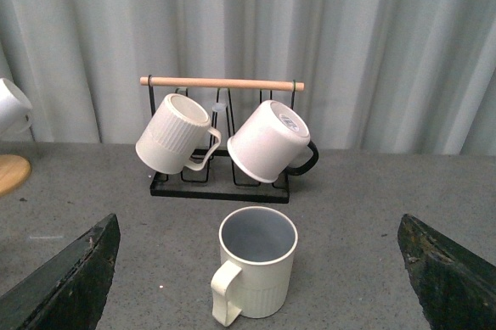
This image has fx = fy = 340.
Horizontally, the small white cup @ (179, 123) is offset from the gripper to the left.
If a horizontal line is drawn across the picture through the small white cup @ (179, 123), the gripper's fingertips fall below it.
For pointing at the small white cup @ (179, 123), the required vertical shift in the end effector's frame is down.
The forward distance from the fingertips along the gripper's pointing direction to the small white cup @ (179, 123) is 33.9 cm.
